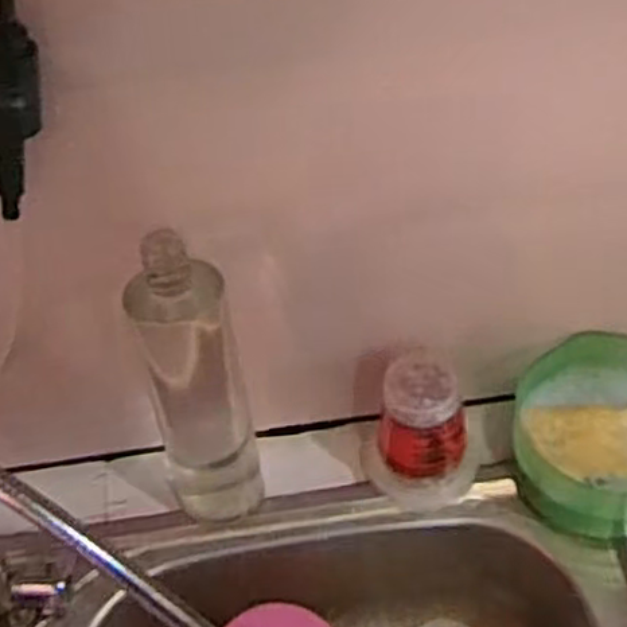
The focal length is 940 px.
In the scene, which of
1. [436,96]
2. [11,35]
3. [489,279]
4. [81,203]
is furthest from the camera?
[489,279]

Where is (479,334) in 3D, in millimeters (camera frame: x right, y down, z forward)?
(142, 18, 797)

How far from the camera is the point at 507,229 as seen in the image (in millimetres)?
764

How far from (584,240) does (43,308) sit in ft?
1.44

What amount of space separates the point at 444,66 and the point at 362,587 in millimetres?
461

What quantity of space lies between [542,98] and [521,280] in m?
0.15

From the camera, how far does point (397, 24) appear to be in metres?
0.68

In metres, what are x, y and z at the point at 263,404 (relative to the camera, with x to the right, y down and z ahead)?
(-0.042, 0.077, 0.792)

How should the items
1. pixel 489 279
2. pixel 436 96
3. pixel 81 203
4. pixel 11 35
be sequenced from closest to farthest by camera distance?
pixel 11 35 < pixel 81 203 < pixel 436 96 < pixel 489 279

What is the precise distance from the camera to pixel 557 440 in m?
0.78

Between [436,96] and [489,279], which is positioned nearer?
[436,96]

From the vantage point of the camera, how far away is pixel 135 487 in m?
0.84

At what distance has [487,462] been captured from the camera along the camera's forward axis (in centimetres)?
78.5

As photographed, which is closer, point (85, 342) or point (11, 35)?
point (11, 35)

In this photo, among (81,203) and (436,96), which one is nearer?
(81,203)

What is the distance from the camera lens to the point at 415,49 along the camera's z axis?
2.254 feet

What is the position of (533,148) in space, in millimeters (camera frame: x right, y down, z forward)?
(175, -131, 740)

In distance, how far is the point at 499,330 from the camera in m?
0.80

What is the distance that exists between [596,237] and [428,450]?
0.23 m

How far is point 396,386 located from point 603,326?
0.691 feet

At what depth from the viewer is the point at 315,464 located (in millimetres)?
810

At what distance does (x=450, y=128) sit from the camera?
71.8cm

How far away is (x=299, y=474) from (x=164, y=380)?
0.16 meters
